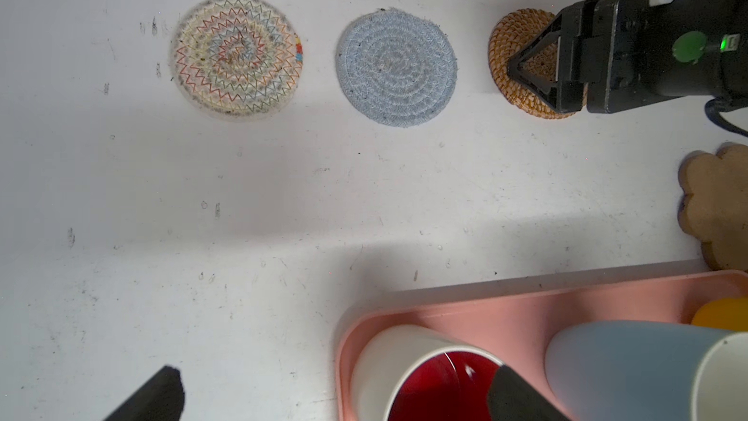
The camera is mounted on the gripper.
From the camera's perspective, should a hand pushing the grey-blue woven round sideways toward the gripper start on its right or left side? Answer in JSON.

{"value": "right"}

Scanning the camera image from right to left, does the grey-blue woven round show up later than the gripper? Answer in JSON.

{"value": "no"}

